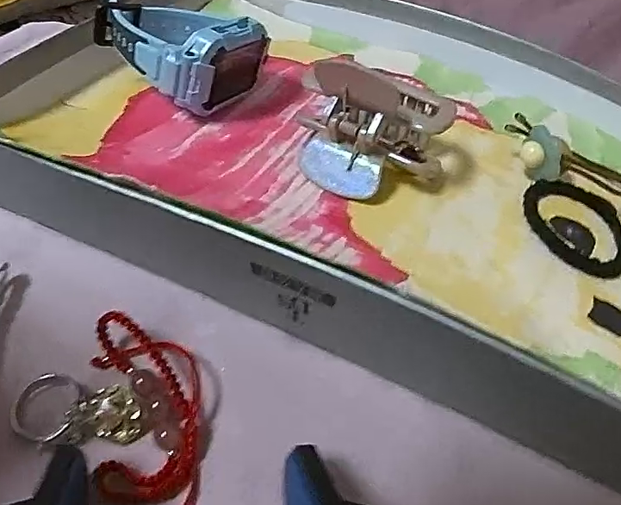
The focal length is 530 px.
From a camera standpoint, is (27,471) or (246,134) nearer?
(27,471)

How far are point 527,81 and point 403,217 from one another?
0.577ft

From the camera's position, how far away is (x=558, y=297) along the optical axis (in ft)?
0.576

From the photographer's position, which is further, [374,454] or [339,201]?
[339,201]

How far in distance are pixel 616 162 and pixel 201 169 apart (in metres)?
0.229

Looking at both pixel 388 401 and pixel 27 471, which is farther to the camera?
pixel 388 401

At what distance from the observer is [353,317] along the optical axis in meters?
0.131

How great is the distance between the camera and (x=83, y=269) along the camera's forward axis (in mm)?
163

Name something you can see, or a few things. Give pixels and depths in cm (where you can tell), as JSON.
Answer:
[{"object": "flower hair tie", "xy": [542, 151]}, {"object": "black hair tie", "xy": [575, 234]}, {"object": "key ring", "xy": [133, 405]}, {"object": "shallow grey tray", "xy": [158, 209], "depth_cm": 13.5}, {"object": "blue watch", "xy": [195, 59], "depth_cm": 20.4}]

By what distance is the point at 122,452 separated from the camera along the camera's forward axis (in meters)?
0.119

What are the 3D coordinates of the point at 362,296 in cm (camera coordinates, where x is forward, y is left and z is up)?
(12.4, -1.2, -1.0)

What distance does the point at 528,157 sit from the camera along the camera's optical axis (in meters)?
0.220

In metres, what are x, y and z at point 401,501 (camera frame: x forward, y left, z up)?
(0.121, -0.025, -0.060)

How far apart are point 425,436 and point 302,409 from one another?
1.36 inches

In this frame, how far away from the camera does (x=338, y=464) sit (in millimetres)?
126

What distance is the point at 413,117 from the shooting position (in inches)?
7.48

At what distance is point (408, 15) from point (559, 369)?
0.884 ft

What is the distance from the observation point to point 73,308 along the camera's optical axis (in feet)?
0.496
